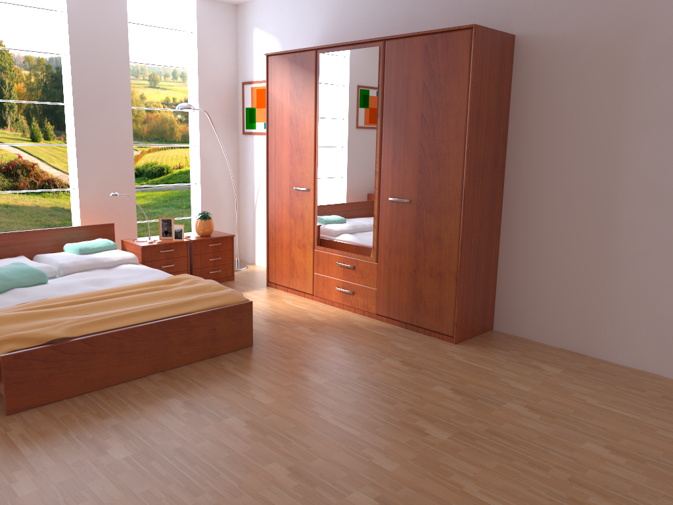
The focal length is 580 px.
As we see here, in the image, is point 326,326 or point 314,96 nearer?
point 326,326

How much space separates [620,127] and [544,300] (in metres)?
1.17

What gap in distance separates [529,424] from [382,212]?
6.12ft

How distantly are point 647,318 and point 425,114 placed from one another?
1.82m

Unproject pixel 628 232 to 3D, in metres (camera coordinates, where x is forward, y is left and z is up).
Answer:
(3.41, -1.71, 0.12)

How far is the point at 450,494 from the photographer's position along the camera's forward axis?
220 centimetres

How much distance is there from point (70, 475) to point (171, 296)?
4.80ft

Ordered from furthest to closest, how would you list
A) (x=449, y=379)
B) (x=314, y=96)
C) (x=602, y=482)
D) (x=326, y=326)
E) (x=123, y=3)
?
1. (x=123, y=3)
2. (x=314, y=96)
3. (x=326, y=326)
4. (x=449, y=379)
5. (x=602, y=482)

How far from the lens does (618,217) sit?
345 centimetres

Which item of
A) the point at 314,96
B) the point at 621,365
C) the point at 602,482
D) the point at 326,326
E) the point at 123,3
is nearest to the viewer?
the point at 602,482

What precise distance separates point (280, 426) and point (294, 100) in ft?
9.26

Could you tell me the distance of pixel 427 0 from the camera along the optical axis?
4.21m

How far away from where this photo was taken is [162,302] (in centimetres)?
346

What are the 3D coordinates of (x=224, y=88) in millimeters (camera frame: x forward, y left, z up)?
(5831, 1121, 1640)

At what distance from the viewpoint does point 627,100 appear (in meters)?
3.33

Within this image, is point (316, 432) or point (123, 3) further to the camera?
point (123, 3)

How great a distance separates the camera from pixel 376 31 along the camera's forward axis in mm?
4572

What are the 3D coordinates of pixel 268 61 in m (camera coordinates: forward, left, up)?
(4.84, 0.56, 1.58)

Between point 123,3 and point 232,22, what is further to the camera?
point 232,22

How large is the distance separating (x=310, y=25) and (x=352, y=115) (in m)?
1.35

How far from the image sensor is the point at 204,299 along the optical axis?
3.57m

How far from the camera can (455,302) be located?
3.79 m

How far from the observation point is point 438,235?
3.82 m
